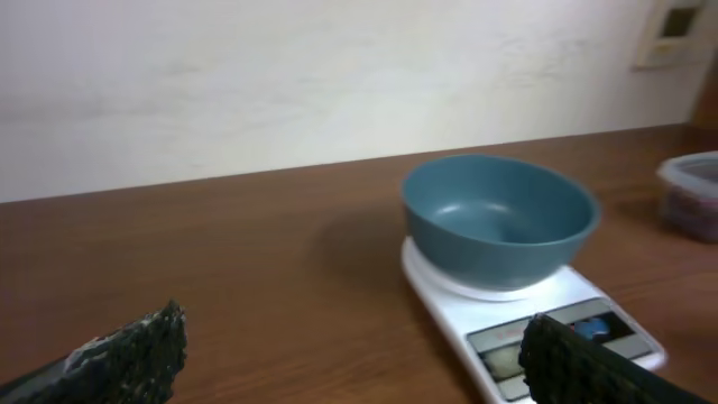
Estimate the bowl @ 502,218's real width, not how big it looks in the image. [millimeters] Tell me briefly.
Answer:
Close to 137 mm.
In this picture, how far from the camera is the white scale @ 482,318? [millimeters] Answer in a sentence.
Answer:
The white scale @ 482,318 sits about 303 mm away.
